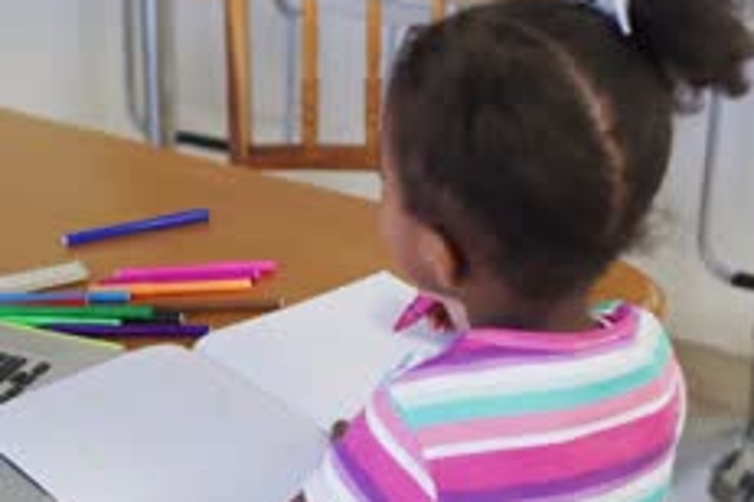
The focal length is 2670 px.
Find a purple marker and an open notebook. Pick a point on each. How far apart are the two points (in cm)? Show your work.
Purple marker: pixel (128, 330), depth ~ 191.2 cm
Open notebook: pixel (207, 435), depth ~ 175.8 cm
Gap across the image ~ 8.5 cm
Depth gap = 191.2 - 175.8 = 15.4 cm
Total distance = sqrt(gap across the image**2 + depth gap**2) = sqrt(8.5**2 + 15.4**2) = 17.6 cm
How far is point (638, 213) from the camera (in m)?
1.552
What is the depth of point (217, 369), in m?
1.844
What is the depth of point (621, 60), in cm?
154.7
